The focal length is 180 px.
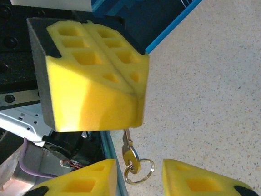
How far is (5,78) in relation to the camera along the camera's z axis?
111 mm

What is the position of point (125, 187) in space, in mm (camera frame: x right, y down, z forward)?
(-11, 186, 367)

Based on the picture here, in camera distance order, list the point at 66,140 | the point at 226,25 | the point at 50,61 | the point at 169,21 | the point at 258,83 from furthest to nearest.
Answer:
the point at 169,21 > the point at 226,25 > the point at 66,140 > the point at 258,83 > the point at 50,61

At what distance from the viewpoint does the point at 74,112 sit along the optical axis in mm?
73

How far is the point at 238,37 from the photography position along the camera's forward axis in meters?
0.400

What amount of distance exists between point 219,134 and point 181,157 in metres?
0.078

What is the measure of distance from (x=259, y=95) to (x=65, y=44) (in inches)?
12.59

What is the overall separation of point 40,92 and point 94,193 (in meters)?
0.057

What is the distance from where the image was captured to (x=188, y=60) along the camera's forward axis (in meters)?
0.480

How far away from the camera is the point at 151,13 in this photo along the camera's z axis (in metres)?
0.690

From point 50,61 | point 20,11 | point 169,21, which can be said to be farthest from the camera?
point 169,21

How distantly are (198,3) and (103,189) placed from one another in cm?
75.1

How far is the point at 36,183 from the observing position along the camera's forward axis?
648 mm

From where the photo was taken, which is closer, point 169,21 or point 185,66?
point 185,66

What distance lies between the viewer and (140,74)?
8.0 cm

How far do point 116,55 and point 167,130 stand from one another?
32.0 centimetres

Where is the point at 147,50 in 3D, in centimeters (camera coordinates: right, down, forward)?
(6.7, -19.0, 71.8)

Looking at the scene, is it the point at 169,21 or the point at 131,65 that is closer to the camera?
the point at 131,65

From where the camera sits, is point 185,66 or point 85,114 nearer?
point 85,114

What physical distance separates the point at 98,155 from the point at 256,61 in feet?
1.377

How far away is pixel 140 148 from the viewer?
40.5 cm

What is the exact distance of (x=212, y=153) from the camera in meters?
0.283

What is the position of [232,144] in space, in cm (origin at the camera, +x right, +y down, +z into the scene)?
(16.0, 7.3, 27.1)
